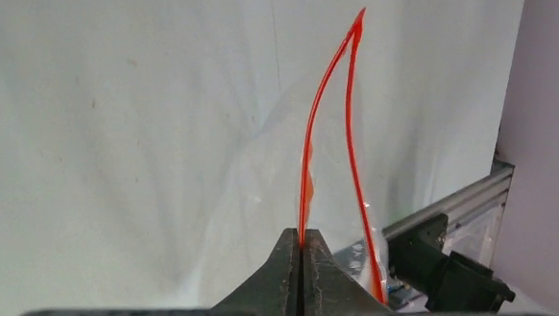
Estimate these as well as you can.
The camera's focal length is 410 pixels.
The camera depth at the point at column 166, row 217 is 33.9 cm.
The camera depth at the point at column 30, row 210 is 27.7 cm.
The camera depth at the point at column 379, row 91 is 45.0 cm.
The camera depth at the point at column 457, row 152 is 59.0 cm.
